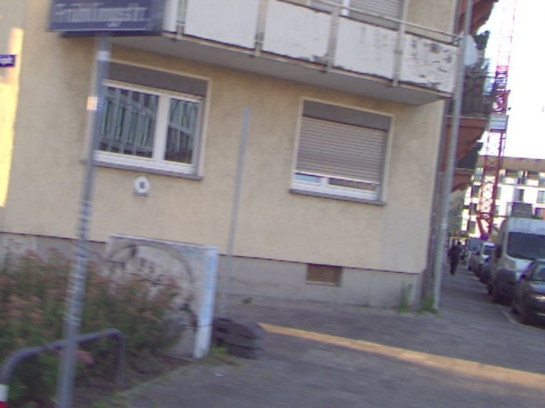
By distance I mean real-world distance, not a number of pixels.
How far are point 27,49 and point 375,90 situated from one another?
610cm

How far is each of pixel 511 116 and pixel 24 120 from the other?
55696 mm

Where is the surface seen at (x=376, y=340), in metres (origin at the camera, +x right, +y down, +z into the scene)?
(1.38, 1.80, 10.07)

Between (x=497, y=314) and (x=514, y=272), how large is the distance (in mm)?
3036

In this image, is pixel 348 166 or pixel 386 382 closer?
pixel 386 382

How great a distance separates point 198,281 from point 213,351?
29.8 inches

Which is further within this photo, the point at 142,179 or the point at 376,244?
the point at 376,244

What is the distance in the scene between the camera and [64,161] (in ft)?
36.1

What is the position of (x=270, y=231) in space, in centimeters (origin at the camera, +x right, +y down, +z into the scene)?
(-7, 46, 1291)

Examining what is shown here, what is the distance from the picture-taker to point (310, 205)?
13.3 meters

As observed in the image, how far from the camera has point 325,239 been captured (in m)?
13.5

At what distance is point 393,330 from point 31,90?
661cm

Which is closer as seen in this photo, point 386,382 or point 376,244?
point 386,382

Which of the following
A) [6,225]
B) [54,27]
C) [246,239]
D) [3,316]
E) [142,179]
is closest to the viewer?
[54,27]

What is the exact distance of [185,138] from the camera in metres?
15.2

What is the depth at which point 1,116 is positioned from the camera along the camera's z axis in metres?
10.7

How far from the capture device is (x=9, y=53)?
10.7m

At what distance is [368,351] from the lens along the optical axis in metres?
9.07

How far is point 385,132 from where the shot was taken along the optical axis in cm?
1418

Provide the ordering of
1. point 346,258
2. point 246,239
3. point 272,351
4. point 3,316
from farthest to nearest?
1. point 346,258
2. point 246,239
3. point 272,351
4. point 3,316

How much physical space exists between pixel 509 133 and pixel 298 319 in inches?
2121

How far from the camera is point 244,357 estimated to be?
7.51 meters

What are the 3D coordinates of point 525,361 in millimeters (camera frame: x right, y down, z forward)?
(3426, 2104, 10480)
